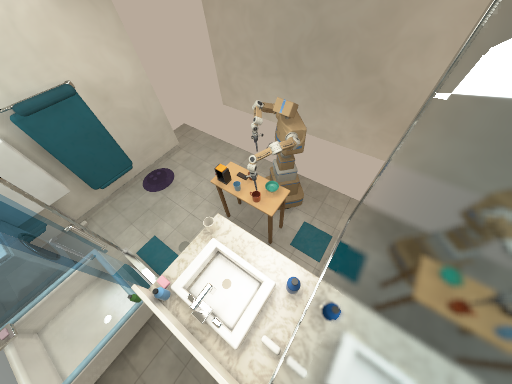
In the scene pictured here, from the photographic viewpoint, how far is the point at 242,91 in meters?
3.97

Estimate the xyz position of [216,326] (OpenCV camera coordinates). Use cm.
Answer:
(-24.3, 82.8, 120.2)

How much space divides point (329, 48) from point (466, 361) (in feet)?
10.82

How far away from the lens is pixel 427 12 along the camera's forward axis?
1.92 meters

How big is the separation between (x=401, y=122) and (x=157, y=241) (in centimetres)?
369.7

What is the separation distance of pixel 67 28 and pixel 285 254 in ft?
10.98

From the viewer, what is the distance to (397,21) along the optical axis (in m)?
2.08

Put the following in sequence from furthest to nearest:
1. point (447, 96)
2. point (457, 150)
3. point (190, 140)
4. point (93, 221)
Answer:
1. point (190, 140)
2. point (93, 221)
3. point (447, 96)
4. point (457, 150)

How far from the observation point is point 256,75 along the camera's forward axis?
3.52m

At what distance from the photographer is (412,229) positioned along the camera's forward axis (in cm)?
30.8

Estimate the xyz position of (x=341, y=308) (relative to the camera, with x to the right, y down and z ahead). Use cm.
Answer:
(20.5, 27.9, 46.7)

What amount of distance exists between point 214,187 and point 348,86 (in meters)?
2.46

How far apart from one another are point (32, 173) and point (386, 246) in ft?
10.35

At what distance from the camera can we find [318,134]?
361.6 centimetres

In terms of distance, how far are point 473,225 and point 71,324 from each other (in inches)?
115.27

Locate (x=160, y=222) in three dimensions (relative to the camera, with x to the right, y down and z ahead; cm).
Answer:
(-136.1, 43.5, 278.1)

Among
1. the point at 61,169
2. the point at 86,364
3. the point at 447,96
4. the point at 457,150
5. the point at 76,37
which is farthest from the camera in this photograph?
the point at 61,169

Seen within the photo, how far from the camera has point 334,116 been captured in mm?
3199

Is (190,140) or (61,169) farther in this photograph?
(190,140)

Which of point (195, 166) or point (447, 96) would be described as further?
point (195, 166)

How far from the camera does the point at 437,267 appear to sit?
20.1 centimetres

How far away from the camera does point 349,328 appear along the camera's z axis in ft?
1.15

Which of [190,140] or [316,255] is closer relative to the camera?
[316,255]
